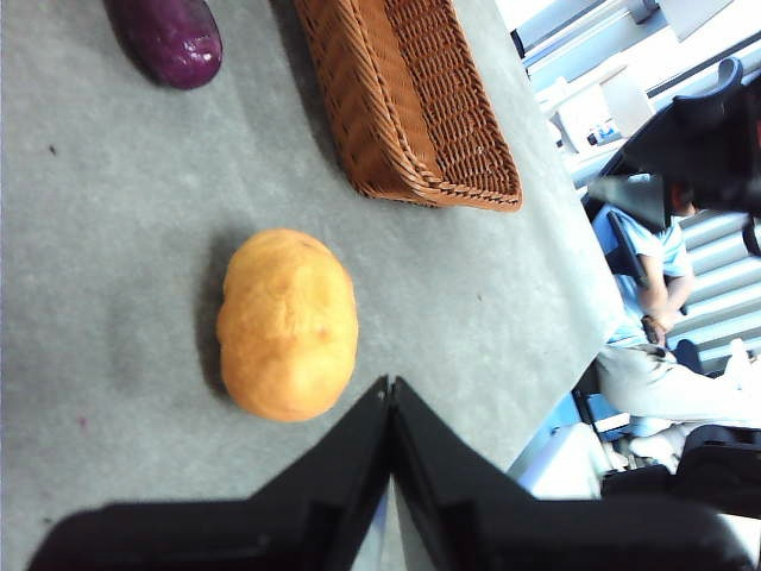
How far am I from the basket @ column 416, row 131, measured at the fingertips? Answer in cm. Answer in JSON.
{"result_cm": 38.9}
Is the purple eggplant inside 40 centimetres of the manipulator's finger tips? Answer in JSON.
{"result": true}
